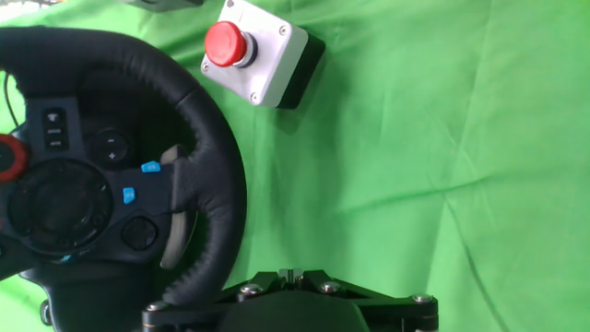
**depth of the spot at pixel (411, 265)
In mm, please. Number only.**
351

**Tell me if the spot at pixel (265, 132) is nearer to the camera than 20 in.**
yes

